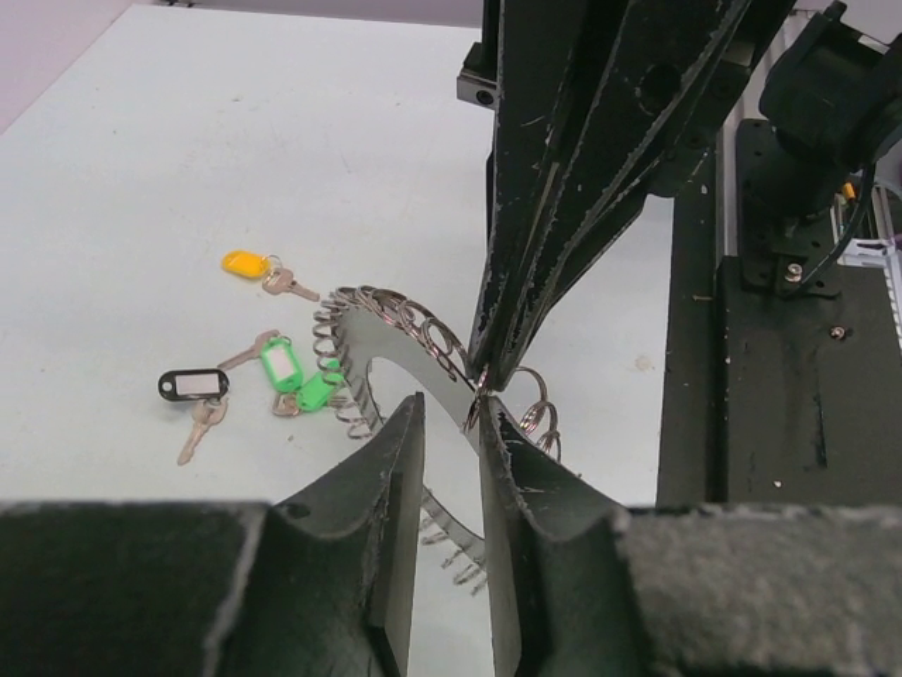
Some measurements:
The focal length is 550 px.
**Question:** How far must the end effector move forward until its tips are level with the green key @ <279, 360>?
A: 6.7 in
B: 9.9 in
**Answer:** A

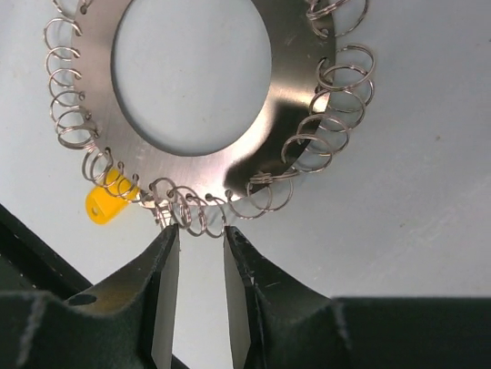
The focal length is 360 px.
**Question:** How far must the end effector move forward until its tips are level with the yellow plastic tag @ <102, 207>?
A: 3.5 in
B: 0.7 in
C: 1.2 in
D: 2.0 in
**Answer:** D

